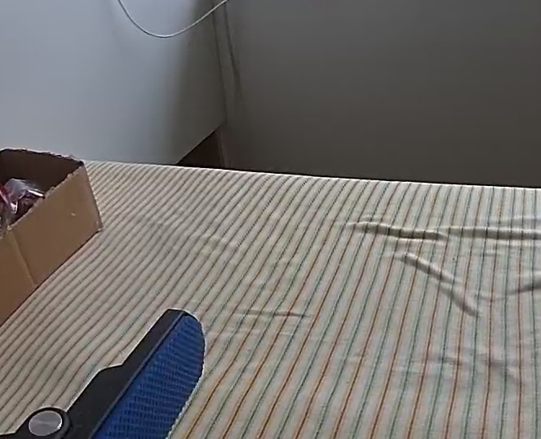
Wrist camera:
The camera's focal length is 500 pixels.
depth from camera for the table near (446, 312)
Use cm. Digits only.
30.7
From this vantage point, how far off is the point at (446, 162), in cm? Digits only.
84.0
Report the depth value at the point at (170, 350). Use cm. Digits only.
10.3
